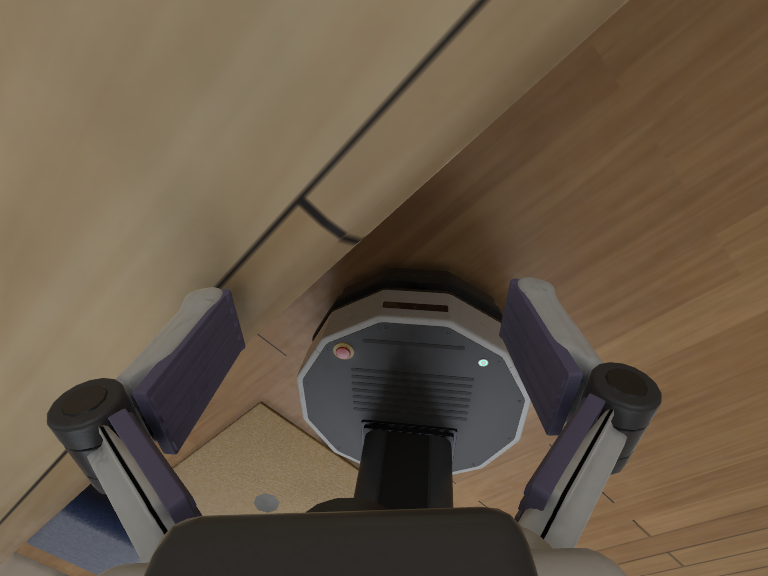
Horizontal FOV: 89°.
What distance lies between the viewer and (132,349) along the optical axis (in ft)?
0.528

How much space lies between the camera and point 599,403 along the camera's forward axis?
8.7 cm

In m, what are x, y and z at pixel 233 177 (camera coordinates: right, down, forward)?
(-0.045, -0.033, 0.116)

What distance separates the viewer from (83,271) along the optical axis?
14.2 centimetres

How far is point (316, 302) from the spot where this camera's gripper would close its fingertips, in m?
1.009

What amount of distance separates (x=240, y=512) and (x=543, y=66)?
2150mm

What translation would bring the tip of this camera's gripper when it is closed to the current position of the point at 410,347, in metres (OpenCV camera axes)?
(0.063, 0.121, 0.708)

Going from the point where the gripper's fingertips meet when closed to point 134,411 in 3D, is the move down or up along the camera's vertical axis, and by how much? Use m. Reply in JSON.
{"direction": "down", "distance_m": 0.022}

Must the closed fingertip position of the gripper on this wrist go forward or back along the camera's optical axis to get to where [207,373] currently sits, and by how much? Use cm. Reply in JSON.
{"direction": "back", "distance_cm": 2.2}

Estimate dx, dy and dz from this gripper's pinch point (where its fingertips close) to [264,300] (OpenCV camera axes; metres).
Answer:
(-0.037, -0.003, 0.005)

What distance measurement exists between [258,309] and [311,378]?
82.3 centimetres

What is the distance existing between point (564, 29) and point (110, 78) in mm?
116

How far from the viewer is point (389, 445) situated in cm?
93.4

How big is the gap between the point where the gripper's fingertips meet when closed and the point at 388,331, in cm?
69.7

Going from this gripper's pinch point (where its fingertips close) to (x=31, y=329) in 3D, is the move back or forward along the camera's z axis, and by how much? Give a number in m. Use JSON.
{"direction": "forward", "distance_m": 0.026}

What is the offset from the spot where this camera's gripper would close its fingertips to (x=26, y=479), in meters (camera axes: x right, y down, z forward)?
(-0.206, 0.106, 0.096)

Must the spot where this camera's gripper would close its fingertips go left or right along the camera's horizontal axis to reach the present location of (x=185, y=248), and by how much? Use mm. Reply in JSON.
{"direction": "left", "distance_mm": 61}

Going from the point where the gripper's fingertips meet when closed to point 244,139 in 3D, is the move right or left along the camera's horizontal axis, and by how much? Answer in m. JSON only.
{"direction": "left", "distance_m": 0.033}

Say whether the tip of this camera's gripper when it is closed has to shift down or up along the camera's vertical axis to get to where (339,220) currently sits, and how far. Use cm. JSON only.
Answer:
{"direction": "up", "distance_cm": 2.8}

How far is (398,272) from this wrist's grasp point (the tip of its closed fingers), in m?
0.840
